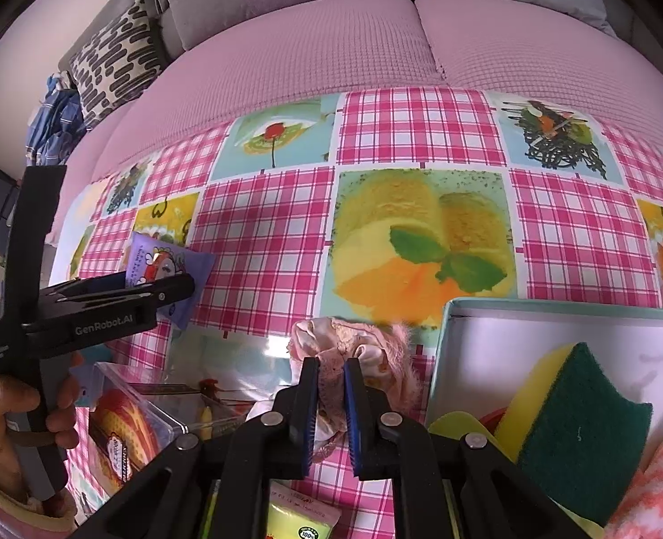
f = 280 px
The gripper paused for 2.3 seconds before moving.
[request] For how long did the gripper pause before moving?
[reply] The gripper paused for 2.3 seconds.
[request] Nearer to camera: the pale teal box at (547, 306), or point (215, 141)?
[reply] The pale teal box at (547, 306).
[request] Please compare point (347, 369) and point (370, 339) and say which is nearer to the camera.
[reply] Point (347, 369).
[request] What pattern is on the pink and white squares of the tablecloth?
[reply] A checked, plaid-like pattern
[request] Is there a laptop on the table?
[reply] No, there isn't one.
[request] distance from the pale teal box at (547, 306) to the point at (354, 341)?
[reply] 9.6 centimetres.
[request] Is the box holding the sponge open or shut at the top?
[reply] The box holding the sponge is open at the top.
